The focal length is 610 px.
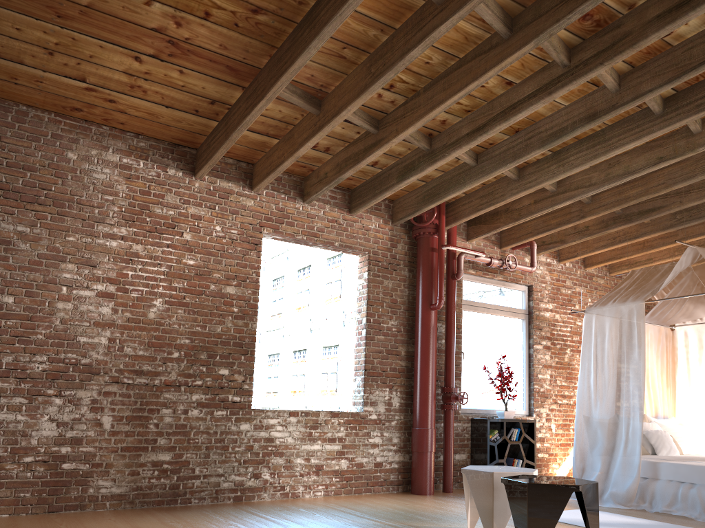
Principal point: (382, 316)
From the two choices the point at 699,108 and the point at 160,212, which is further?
the point at 160,212

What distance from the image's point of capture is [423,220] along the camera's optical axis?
7026 mm

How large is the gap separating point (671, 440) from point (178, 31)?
634 centimetres

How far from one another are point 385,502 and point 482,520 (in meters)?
1.86

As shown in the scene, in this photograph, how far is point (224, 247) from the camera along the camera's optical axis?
19.6 feet

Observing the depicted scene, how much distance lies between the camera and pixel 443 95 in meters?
4.63

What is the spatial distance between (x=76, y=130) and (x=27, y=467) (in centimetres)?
290

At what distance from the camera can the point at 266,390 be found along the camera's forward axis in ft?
115

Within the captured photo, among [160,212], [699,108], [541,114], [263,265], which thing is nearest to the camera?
[699,108]

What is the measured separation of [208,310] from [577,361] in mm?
5413

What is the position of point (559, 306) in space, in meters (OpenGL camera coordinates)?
(2.53, 0.15, -8.69)

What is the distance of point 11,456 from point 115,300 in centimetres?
149

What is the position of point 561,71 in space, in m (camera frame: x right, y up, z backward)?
(1.30, 1.79, -4.45)

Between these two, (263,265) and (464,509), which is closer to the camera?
(464,509)

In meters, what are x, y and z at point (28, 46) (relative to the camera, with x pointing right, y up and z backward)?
(-2.55, 1.94, -4.36)

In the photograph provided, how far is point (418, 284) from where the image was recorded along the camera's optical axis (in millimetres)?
7056

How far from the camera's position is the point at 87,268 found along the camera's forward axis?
208 inches

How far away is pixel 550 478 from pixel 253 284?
3.49 m

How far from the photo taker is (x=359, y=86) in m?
4.54

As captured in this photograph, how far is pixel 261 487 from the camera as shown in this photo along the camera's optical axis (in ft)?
19.4

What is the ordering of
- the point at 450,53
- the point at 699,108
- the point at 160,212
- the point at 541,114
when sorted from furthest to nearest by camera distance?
the point at 160,212 > the point at 541,114 > the point at 699,108 > the point at 450,53

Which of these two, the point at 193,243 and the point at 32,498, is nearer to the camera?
the point at 32,498

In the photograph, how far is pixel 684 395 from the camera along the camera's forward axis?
7.78 m
